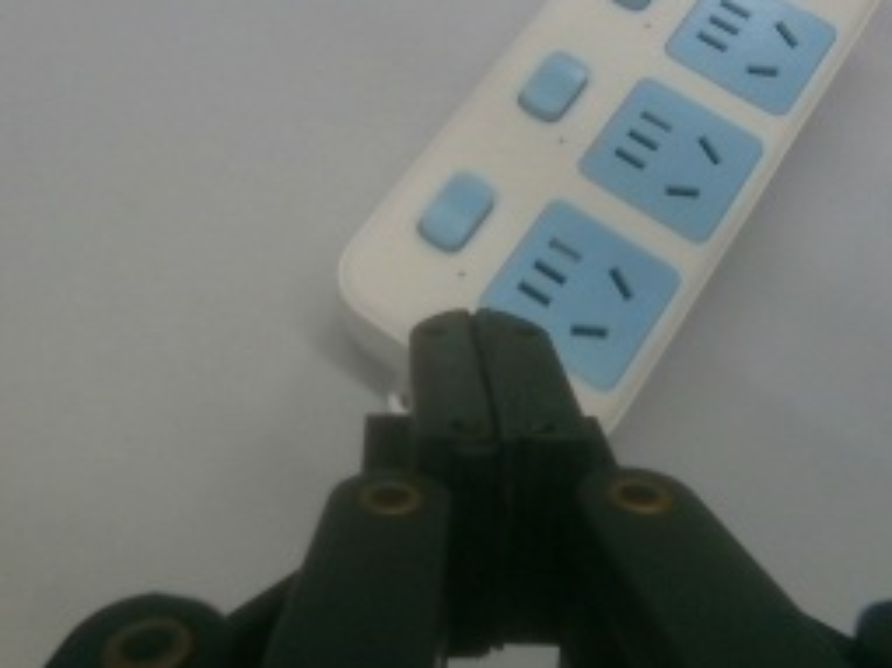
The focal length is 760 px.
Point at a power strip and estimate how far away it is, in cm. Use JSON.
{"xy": [561, 215], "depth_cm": 17.4}
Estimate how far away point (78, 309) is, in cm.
19.6
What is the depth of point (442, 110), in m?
0.218
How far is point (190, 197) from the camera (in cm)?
20.7
